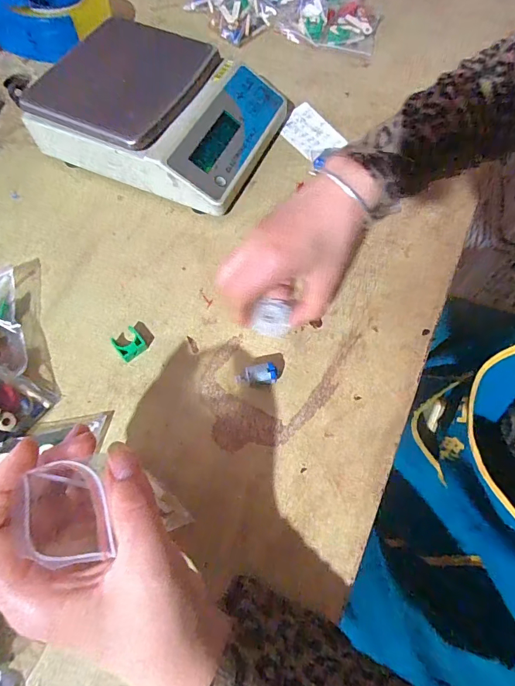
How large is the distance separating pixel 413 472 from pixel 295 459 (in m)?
0.160

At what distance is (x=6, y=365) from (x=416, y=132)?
1.286 ft

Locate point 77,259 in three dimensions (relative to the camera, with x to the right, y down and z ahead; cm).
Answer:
(-18.8, -8.8, 40.3)

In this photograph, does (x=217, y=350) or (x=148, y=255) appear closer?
(x=217, y=350)

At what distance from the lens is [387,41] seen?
54.7 cm

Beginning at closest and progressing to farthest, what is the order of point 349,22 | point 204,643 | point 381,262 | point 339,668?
point 204,643
point 339,668
point 381,262
point 349,22

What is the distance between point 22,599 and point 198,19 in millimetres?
733

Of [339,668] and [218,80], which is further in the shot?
[218,80]

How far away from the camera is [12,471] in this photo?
20.5 centimetres

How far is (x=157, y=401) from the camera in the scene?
0.344m

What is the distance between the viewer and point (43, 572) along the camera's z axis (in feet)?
0.625

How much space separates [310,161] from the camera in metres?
0.446

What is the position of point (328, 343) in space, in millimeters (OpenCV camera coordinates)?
(67, -1, 362)

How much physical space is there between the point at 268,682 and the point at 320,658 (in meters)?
0.044

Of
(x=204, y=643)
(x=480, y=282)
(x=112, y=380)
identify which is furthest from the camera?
(x=480, y=282)

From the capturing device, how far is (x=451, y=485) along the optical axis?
32.9cm

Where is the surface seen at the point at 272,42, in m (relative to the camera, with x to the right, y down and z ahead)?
(0.022, -0.443, 0.537)

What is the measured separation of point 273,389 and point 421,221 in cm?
25.2

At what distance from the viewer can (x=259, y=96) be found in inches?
17.12

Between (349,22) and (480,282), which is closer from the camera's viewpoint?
(349,22)

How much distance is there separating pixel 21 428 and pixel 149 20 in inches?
25.45

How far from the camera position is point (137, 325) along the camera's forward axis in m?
0.368

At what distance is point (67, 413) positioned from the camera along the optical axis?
1.104 feet
